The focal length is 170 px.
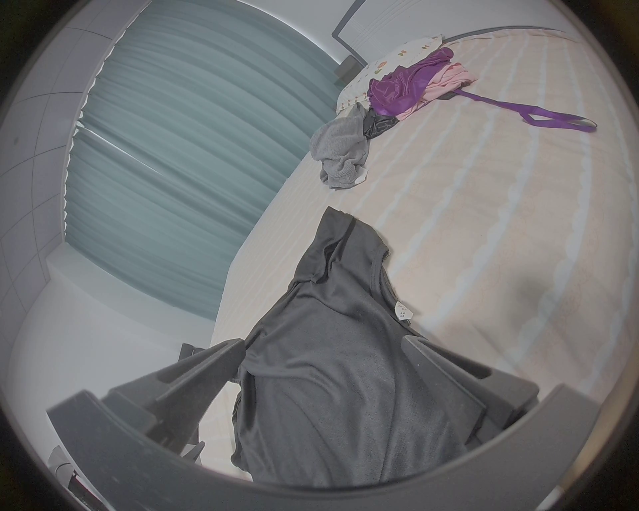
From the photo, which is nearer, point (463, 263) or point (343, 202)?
point (463, 263)

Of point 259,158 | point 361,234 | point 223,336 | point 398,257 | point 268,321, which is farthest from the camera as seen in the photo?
point 259,158

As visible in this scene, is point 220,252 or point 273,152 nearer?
point 273,152

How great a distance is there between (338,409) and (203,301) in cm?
243.9

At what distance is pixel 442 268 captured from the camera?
0.156m

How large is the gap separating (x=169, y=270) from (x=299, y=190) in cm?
193.7

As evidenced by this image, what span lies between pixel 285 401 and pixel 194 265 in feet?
6.546

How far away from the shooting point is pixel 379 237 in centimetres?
24.6

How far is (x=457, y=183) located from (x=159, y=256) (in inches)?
93.36

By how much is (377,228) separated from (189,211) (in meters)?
1.771

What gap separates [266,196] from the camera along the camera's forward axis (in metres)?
1.515

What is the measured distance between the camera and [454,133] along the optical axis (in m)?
0.199

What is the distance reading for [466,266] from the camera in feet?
0.447

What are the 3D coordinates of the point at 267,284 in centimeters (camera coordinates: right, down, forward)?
(-15.7, 8.7, 50.5)

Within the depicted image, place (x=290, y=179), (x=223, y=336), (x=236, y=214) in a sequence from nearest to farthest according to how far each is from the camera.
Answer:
(x=223, y=336) → (x=290, y=179) → (x=236, y=214)

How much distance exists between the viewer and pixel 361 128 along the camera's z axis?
40.5 centimetres

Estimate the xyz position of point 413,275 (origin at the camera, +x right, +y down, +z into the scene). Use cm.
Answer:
(10.7, 2.2, 18.0)

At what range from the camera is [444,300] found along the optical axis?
0.141m

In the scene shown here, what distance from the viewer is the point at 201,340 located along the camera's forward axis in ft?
6.215

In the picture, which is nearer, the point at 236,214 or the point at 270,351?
the point at 270,351

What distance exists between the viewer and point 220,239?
1.616 meters

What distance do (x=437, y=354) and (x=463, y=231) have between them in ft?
0.493

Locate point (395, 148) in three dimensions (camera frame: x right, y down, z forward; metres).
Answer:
(0.163, -0.229, 0.314)
